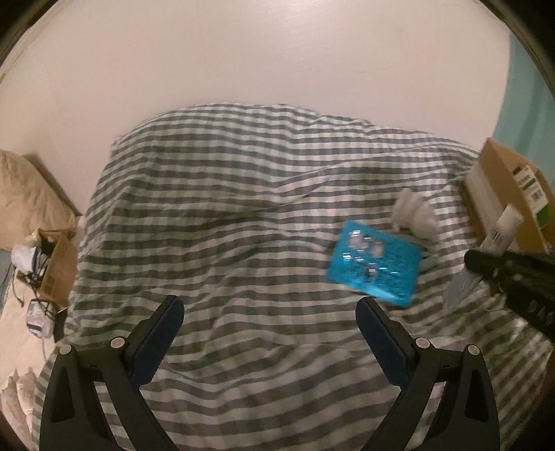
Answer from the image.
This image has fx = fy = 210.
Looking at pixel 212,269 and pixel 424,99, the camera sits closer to pixel 212,269.
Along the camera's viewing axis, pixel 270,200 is 9 in out.
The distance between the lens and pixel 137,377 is 2 in.
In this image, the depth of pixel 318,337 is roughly 6 in.
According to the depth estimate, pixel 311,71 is 10 in from the camera.
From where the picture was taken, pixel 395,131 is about 11 in away.
